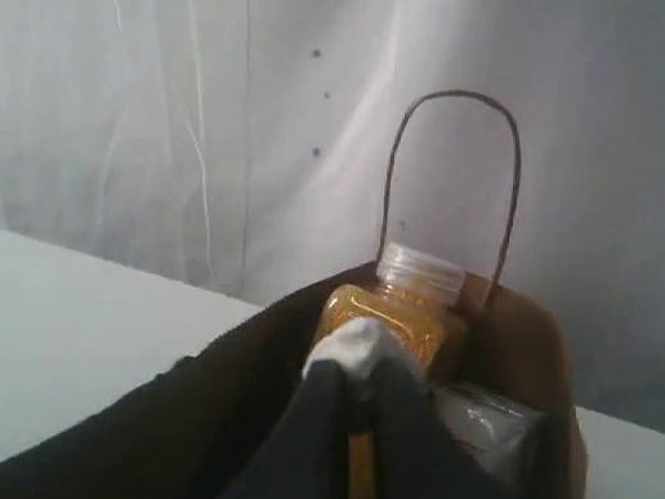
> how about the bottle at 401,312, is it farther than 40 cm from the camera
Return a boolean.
False
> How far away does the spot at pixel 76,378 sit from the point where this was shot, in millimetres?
548
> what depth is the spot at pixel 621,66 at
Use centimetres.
50.9
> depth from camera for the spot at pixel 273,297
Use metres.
0.786
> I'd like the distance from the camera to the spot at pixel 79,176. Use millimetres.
798
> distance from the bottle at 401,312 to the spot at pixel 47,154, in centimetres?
66.0
